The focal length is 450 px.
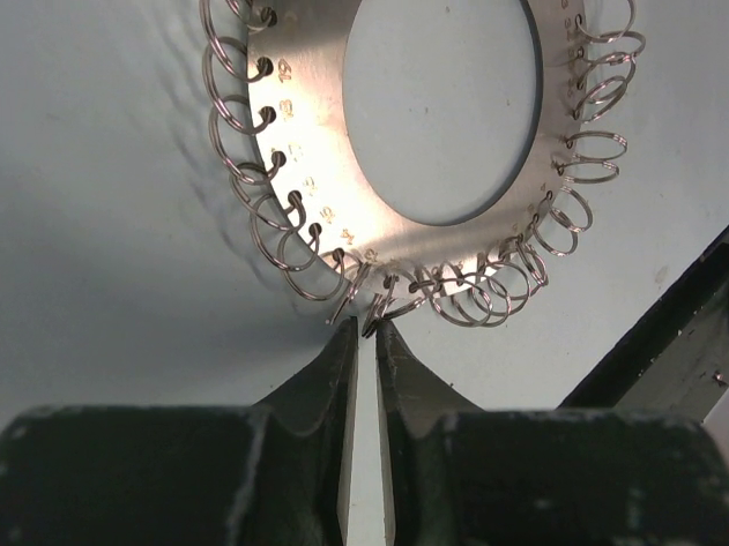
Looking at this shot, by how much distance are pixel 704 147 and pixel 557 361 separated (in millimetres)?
152

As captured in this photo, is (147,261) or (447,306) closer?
(147,261)

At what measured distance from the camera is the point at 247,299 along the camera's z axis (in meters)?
0.131

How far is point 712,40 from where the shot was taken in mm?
227

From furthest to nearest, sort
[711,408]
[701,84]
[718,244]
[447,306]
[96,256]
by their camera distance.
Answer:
[711,408] > [718,244] > [701,84] > [447,306] > [96,256]

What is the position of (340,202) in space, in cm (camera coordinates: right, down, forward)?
(-0.7, -2.1, 13.7)

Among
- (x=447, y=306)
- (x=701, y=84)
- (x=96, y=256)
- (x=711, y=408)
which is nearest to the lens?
(x=96, y=256)

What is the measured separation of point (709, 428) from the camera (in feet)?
1.238

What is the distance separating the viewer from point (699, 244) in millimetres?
283

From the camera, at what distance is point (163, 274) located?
0.382 feet

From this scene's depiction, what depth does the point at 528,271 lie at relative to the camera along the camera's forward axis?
0.640 ft

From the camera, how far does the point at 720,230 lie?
293 millimetres

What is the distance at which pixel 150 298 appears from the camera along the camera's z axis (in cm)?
11.6

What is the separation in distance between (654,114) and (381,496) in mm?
219

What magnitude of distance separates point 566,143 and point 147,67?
0.157 m

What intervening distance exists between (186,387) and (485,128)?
131 mm

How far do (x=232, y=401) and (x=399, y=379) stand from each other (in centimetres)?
6.4

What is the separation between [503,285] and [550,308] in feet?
0.132

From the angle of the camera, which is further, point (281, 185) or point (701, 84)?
point (701, 84)

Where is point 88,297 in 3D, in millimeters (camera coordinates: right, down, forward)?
(-67, 6, 109)

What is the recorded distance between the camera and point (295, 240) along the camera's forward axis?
134 millimetres

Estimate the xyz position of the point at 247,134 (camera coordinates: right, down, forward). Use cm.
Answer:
(-3.1, -3.6, 11.9)
